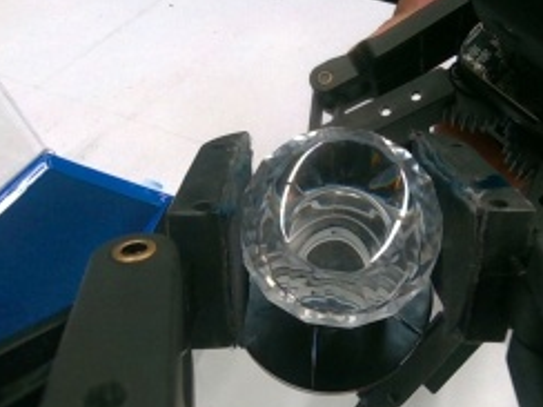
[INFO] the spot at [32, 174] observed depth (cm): 26.3
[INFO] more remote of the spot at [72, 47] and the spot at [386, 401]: spot at [72, 47]
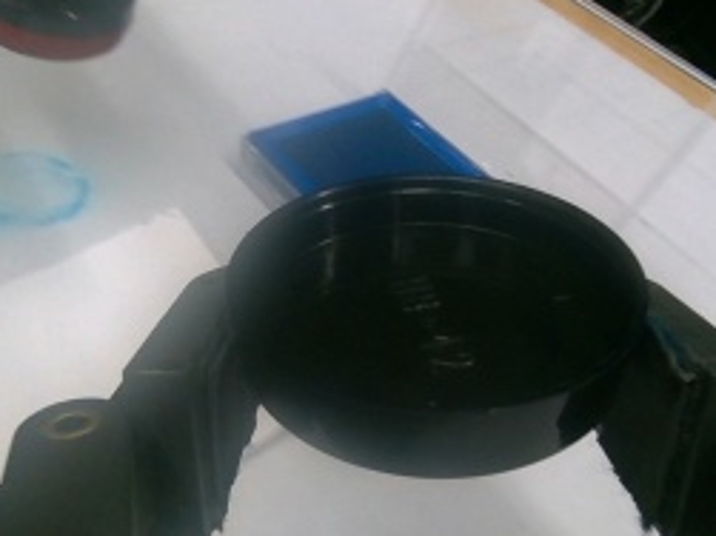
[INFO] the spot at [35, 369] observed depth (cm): 20.2
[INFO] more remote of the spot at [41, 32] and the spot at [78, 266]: spot at [78, 266]
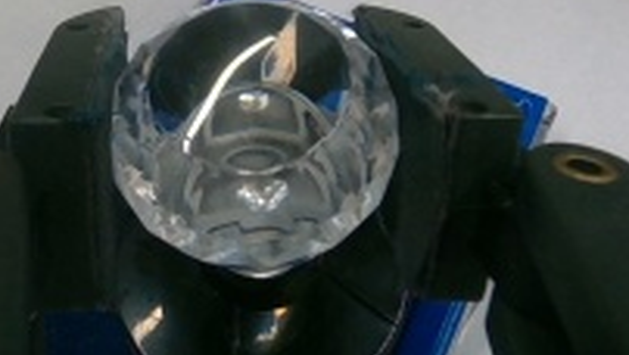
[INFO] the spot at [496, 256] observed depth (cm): 9.0
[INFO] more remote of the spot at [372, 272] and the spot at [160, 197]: spot at [372, 272]
